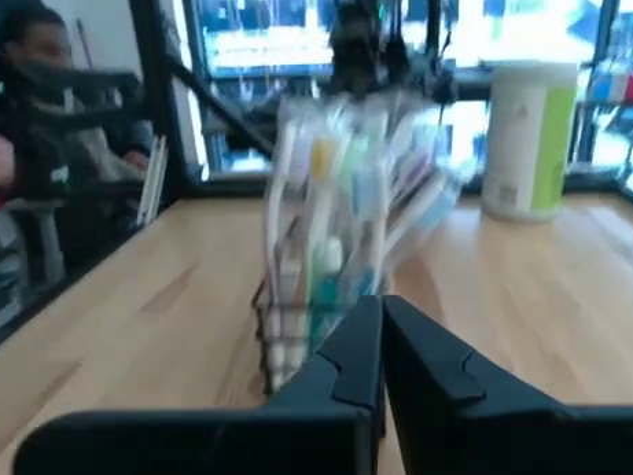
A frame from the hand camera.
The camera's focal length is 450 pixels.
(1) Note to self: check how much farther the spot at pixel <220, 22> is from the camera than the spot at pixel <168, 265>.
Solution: 263.3 centimetres
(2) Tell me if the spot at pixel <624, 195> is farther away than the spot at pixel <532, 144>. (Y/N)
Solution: Y
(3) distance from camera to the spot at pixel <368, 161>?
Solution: 21.3 centimetres
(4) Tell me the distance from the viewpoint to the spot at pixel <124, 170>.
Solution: 84.3 centimetres
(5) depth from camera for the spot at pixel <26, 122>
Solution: 78.0 centimetres
